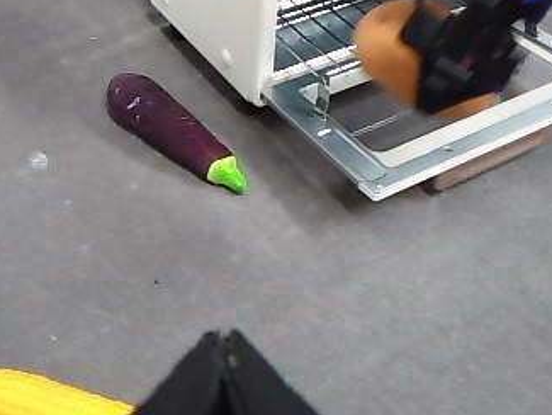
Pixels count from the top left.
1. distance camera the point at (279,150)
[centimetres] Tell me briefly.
67.5 cm from the camera.
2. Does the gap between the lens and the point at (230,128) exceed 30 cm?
yes
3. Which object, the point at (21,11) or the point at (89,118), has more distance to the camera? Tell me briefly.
Farther: the point at (21,11)
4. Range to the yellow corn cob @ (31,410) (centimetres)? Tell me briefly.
Somewhere near 44.2 cm.
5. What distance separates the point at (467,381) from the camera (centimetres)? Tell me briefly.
52.3 cm or so.
